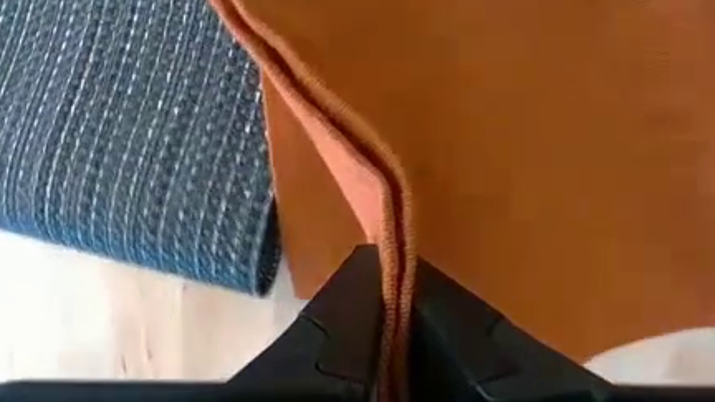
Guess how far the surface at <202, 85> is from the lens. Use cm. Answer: approximately 16.8cm
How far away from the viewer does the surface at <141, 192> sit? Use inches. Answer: approximately 6.9in
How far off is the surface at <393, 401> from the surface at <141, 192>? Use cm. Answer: approximately 12.4cm
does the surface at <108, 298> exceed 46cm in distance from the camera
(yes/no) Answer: no
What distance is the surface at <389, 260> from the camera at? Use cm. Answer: approximately 9.2cm
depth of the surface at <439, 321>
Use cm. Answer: approximately 7.4cm
